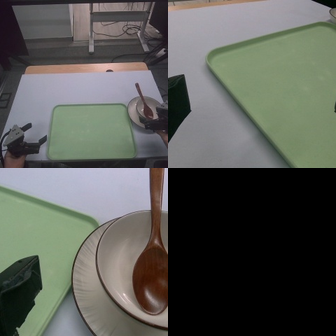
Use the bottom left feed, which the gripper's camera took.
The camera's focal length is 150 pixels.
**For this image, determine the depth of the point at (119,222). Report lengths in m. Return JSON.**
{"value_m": 0.156}

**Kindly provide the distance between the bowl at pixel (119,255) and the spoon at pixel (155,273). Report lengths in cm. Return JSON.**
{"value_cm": 4.3}

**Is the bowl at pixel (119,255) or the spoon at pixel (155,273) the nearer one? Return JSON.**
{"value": "spoon"}

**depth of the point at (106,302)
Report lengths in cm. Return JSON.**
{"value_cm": 17.5}

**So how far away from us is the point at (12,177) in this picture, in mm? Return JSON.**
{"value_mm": 356}

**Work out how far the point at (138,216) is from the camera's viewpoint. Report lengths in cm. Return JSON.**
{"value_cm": 15.8}

